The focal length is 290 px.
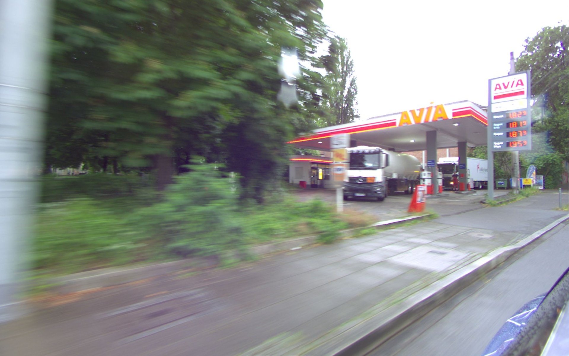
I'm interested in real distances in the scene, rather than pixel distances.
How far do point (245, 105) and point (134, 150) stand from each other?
2361mm

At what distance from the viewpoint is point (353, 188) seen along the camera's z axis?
1643 centimetres

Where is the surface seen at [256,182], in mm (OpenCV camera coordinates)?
(-799, 252, 9678)

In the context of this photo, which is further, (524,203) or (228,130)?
(524,203)

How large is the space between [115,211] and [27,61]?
386 centimetres

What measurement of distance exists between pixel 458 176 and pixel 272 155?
28.7 meters

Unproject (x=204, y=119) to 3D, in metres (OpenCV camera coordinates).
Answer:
(-3.76, -2.62, 14.57)

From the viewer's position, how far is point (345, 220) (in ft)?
23.2

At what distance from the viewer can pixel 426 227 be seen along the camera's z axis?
792 centimetres

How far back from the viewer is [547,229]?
26.1ft

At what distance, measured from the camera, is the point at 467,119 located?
18850 mm

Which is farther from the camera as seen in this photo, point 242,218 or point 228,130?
point 228,130

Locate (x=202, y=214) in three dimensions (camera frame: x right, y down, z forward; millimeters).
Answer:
(-1175, 580, 4435)

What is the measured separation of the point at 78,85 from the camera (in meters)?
5.64

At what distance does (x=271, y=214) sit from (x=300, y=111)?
165 inches

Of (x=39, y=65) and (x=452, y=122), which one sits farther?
(x=452, y=122)

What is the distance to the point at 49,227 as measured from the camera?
3.93m

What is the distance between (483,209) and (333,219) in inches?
370

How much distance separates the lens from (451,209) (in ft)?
41.0

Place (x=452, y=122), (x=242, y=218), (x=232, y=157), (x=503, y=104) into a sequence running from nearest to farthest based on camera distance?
(x=242, y=218) → (x=232, y=157) → (x=503, y=104) → (x=452, y=122)

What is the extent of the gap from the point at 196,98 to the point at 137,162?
1801mm

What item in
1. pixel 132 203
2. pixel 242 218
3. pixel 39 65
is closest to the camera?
pixel 39 65

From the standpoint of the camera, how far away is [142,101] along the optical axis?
6.04 metres
